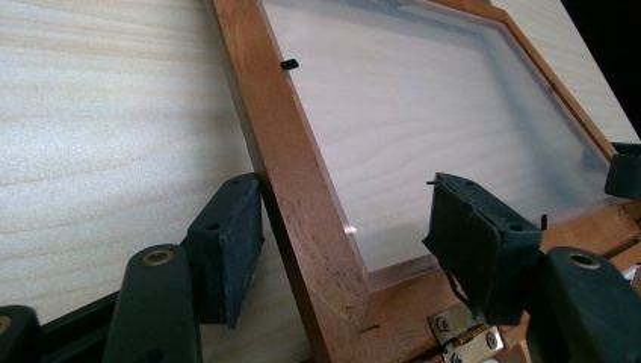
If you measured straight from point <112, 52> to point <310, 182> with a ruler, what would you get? They're about 3.8 inches apart.
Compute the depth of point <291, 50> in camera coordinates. 6.6 inches from the camera.
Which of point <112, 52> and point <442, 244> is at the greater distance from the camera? Point <112, 52>.
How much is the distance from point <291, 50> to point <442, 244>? I get 4.9 inches.
